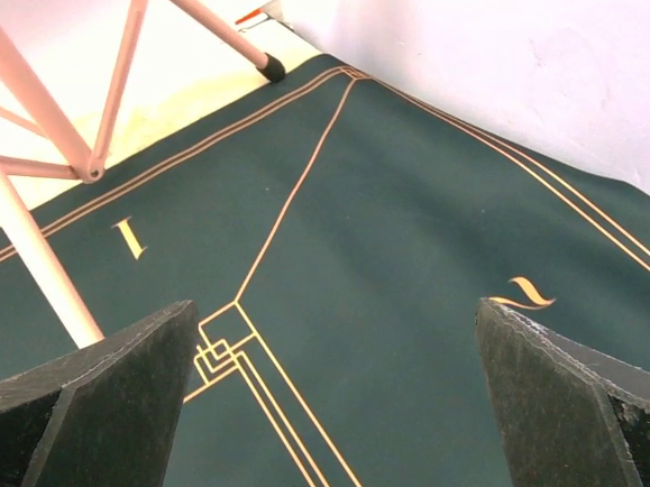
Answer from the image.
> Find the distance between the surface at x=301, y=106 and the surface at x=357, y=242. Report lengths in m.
0.158
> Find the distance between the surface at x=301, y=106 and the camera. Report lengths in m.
0.422
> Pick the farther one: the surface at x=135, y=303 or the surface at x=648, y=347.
surface at x=135, y=303
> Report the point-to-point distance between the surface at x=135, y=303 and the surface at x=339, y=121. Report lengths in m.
0.210
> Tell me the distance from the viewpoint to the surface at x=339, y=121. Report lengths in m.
0.400
